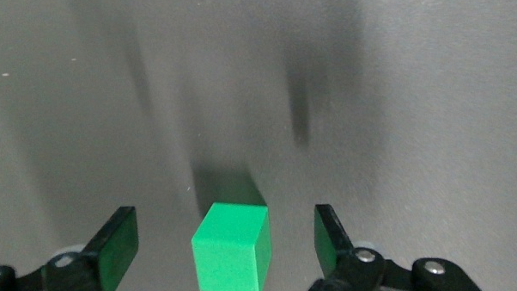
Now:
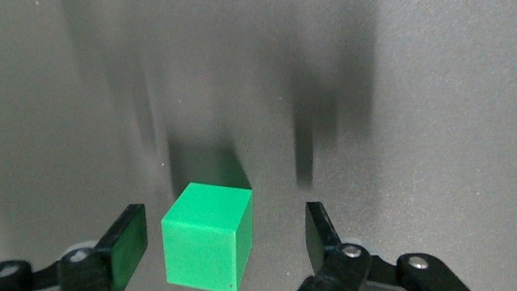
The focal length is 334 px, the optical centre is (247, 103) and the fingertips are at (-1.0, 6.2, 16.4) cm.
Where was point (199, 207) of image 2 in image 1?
[222, 224]
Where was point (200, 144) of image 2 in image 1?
[219, 169]
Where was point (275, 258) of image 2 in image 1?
[292, 266]
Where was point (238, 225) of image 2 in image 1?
[256, 239]
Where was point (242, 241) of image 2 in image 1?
[261, 253]
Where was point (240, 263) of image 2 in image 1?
[260, 272]
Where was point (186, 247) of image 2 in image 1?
[214, 261]
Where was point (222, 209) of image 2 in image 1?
[241, 226]
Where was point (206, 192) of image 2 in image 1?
[227, 211]
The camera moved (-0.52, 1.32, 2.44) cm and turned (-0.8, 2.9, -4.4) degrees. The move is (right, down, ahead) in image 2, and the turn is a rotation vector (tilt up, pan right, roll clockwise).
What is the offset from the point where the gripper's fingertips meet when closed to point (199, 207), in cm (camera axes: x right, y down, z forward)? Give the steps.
Match in image 1: (222, 224)
Lens distortion: small
With the camera's turn undone = (222, 224) rotated by (0.8, -2.9, 4.4) degrees = (196, 217)
Parallax in y = 217 - 207 = 10 px
Pixels from centre = 217 - 103 = 114 px
Depth = (focal length · move down - pixels from centre · move ahead) / parallax = (334 · 1.32 - 114 · 2.44) / 10 = (440.88 - 278.16) / 10 = 162.72 / 10 = 16.3 cm
Right of the camera = (x - centre x) · depth / focal length = (199 - 247) · 16.3 / 334 = -2.3 cm
Down from the camera = (y - centre y) · depth / focal length = (207 - 103) · 16.3 / 334 = 5.1 cm
Offset = (right, down, depth) - fingertips = (-2.3, 5.1, 16.3) - (-1.0, 6.2, 16.4) = (-1.3, -1.1, -0.1) cm
Between the fingers? maybe
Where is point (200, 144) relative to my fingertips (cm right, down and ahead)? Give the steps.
Match in image 1: (219, 169)
Lens distortion: small
With the camera's turn undone = (219, 169) rotated by (0.8, -2.9, 4.4) degrees = (197, 162)
Parallax in y = 162 - 144 = 18 px
Pixels from centre = 162 - 103 = 59 px
Depth = (focal length · move down - pixels from centre · move ahead) / parallax = (334 · 1.32 - 59 · 2.44) / 18 = (440.88 - 143.96) / 18 = 296.92 / 18 = 16.5 cm
Right of the camera = (x - centre x) · depth / focal length = (200 - 247) · 16.5 / 334 = -2.3 cm
Down from the camera = (y - centre y) · depth / focal length = (144 - 103) · 16.5 / 334 = 2.0 cm
Offset = (right, down, depth) - fingertips = (-2.3, 2.0, 16.5) - (-1.0, 6.2, 16.4) = (-1.3, -4.2, 0.1) cm
Between the fingers? no
